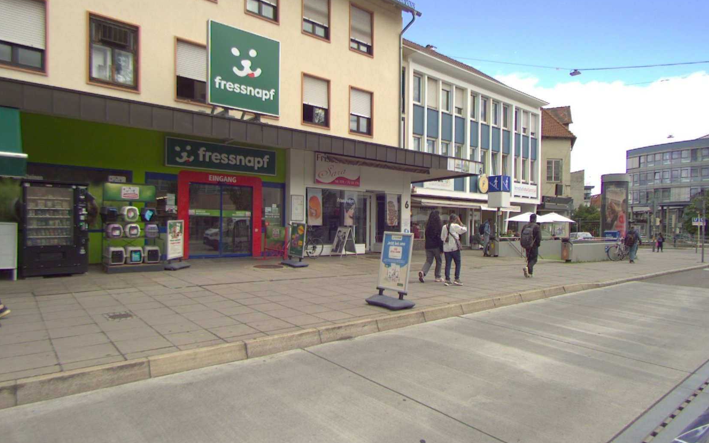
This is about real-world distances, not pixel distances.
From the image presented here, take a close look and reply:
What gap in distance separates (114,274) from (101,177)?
2.87 m

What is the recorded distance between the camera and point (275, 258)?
13.0m

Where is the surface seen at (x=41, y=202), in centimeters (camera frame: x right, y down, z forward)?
(-637, -37, 858)

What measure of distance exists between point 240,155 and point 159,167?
2381 millimetres

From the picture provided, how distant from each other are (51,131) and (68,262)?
327 cm

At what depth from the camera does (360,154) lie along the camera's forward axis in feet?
43.8

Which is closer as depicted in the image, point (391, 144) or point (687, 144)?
point (391, 144)

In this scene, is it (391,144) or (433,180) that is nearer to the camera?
(391,144)

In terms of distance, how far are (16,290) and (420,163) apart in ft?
38.7

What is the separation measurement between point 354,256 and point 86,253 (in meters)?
7.91

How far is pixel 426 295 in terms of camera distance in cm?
792

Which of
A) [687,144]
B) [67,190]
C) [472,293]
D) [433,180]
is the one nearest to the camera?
[472,293]

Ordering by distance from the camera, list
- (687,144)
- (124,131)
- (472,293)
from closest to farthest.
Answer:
(472,293) < (124,131) < (687,144)

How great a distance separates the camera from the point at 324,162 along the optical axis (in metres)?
14.6

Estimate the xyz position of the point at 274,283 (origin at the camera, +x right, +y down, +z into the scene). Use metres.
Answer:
(-1.63, 1.21, 8.68)

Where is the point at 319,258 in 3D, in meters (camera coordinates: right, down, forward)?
(-1.12, 1.13, 13.77)

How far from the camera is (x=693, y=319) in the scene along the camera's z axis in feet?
24.1

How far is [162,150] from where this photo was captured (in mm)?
11563

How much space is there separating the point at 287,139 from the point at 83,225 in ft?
18.1

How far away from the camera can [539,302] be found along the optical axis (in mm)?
8204

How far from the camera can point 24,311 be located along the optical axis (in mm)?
5719

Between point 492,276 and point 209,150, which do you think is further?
point 209,150

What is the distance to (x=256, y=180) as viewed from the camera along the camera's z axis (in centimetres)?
1338
